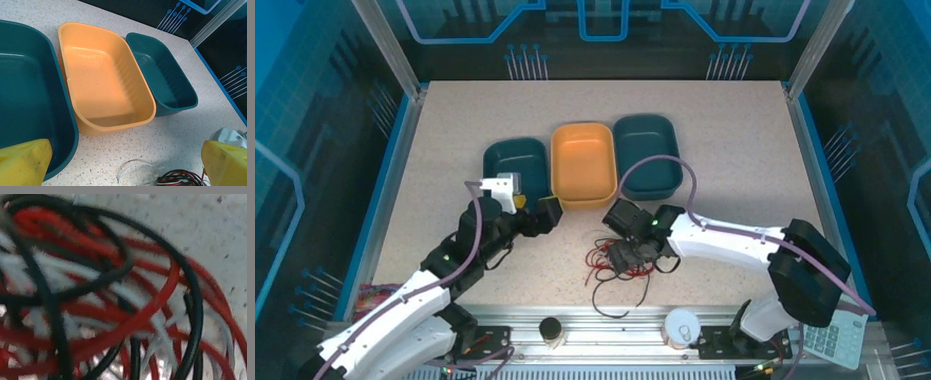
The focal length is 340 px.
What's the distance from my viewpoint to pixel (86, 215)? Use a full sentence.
The photo places pixel (86, 215) at a depth of 11.9 centimetres.

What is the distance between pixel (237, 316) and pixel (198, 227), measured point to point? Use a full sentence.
The Euclidean distance from pixel (237, 316) to pixel (198, 227) measures 4.0 centimetres.

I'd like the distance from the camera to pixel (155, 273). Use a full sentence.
From the lens, pixel (155, 273) is about 12.5 centimetres away.

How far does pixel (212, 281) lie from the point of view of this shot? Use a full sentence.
In camera coordinates, pixel (212, 281) has a depth of 12.7 centimetres.

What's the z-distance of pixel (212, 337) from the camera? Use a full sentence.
The z-distance from the camera to pixel (212, 337) is 13.7 centimetres.

